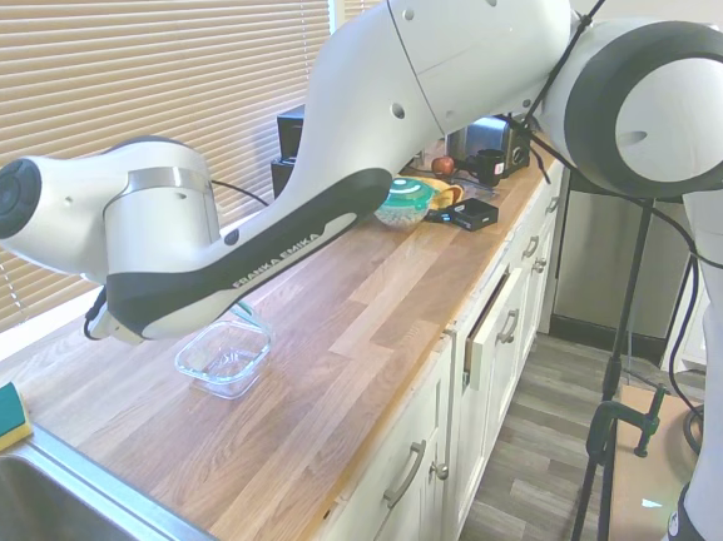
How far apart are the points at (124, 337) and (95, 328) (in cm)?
3.8
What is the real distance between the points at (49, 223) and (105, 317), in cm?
18.5
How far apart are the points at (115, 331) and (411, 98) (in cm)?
43.0
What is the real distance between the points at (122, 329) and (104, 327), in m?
0.02
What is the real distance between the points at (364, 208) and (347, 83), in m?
0.09
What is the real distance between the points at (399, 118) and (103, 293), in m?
0.39
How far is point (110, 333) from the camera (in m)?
0.56
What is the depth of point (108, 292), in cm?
54.1
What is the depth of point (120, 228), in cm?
40.7
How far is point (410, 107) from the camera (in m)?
0.33
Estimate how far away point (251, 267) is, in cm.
37.5
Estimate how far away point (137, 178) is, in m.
0.41
